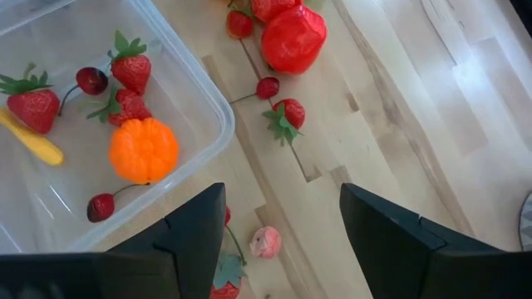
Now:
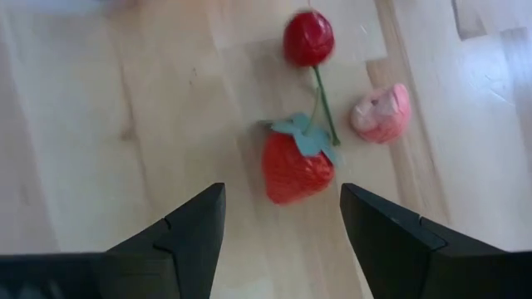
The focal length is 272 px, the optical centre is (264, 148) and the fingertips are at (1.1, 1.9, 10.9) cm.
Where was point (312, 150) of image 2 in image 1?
[222, 283]
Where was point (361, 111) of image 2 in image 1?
[251, 246]
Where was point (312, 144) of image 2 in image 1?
[223, 278]
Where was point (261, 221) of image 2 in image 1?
out of view
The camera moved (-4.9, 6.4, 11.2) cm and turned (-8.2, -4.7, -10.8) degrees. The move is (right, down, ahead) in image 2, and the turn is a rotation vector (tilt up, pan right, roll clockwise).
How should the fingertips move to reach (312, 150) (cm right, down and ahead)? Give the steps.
In image 1: (222, 283)
Lens distortion: small
Without the rotation = (222, 283) rotated by (8.2, 4.7, 10.8) degrees = (227, 229)
Parallax in x = 227 − 312 = -85 px
Pixels from centre = 227 − 264 = -37 px
Depth = (focal length × move right − pixels from centre × move ahead) ÷ parallax = (272 × (-4.9) − (-37) × 11.2) ÷ (-85) = (-1332.8 − (-414.4)) ÷ (-85) = -918.4 ÷ (-85) = 10.8 cm
Right of the camera = (x − centre x) × depth ÷ focal length = (312 − 264) × 10.8 ÷ 272 = 1.9 cm
Down from the camera = (y − centre y) × depth ÷ focal length = (150 − 148) × 10.8 ÷ 272 = 0.1 cm
From the fingertips = (right, down, depth) − fingertips = (1.9, 0.1, 10.8) − (1.1, 1.9, 10.9) = (0.8, -1.8, -0.1) cm
Is that point where the fingertips would close? maybe
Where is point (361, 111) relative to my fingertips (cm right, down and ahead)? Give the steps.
In image 1: (251, 246)
Lens distortion: small
Without the rotation = (251, 246) rotated by (8.2, 4.7, 10.8) degrees = (259, 202)
Parallax in x = 259 − 361 = -102 px
Pixels from centre = 259 − 264 = -5 px
Depth = (focal length × move right − pixels from centre × move ahead) ÷ parallax = (272 × (-4.9) − (-5) × 11.2) ÷ (-102) = (-1332.8 − (-56)) ÷ (-102) = -1276.8 ÷ (-102) = 12.5 cm
Right of the camera = (x − centre x) × depth ÷ focal length = (361 − 264) × 12.5 ÷ 272 = 4.5 cm
Down from the camera = (y − centre y) × depth ÷ focal length = (111 − 148) × 12.5 ÷ 272 = -1.7 cm
From the fingertips = (right, down, depth) − fingertips = (4.5, -1.7, 12.5) − (1.1, 1.9, 10.9) = (3.4, -3.6, 1.6) cm
Is that point where the fingertips would close? no
